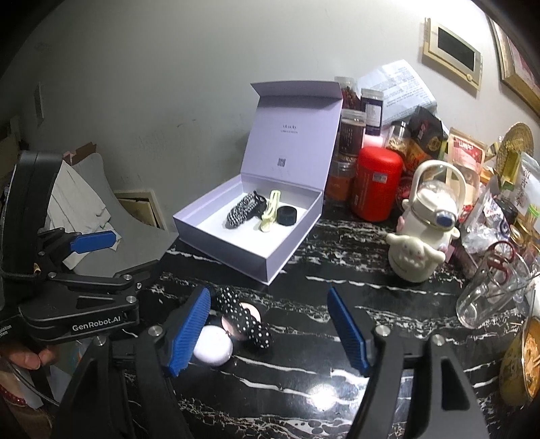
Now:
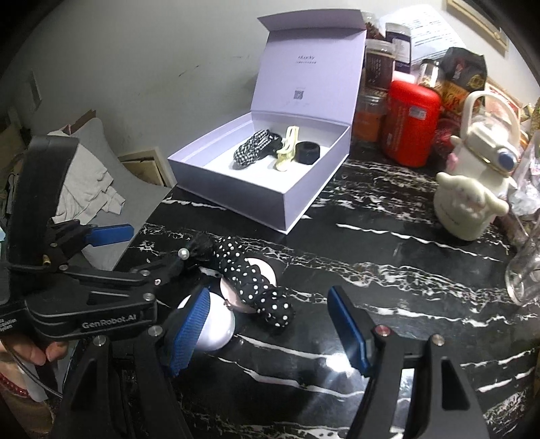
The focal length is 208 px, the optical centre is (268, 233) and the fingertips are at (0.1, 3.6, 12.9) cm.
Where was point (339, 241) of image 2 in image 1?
[307, 289]
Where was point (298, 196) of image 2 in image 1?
[277, 254]
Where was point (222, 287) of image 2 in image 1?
[223, 323]
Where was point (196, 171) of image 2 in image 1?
[195, 230]
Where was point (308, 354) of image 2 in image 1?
[284, 368]
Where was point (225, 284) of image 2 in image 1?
[225, 321]
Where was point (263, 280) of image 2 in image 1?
[252, 318]
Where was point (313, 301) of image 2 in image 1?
[287, 332]
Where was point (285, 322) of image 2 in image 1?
[267, 345]
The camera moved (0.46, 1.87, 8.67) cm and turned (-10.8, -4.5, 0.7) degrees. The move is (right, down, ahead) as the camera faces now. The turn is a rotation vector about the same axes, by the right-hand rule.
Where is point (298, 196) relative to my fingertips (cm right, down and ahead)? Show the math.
Match in image 1: (277, 254)
Lens distortion: too large to triangulate
Depth by eye ≈ 22.9 cm
Right of the camera = (x - centre x) × depth / focal length = (298 - 268) × 22.9 / 208 = 3.3 cm
Down from the camera = (y - centre y) × depth / focal length = (196 - 233) × 22.9 / 208 = -4.1 cm
Offset = (right, down, depth) - fingertips = (3.3, -4.1, 22.9) - (0.1, 3.6, 12.9) = (3.2, -7.7, 10.0) cm
Would closing now pinch that exact spot? no
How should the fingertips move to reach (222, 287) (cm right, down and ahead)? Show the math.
Match in image 1: (223, 323)
Lens distortion: too large to triangulate
Depth by eye ≈ 17.9 cm
Right of the camera ≈ -4.2 cm
Down from the camera ≈ 4.9 cm
Offset = (right, down, depth) - fingertips = (-4.2, 4.9, 17.9) - (0.1, 3.6, 12.9) = (-4.3, 1.3, 5.0) cm
Would closing now pinch that exact spot? no
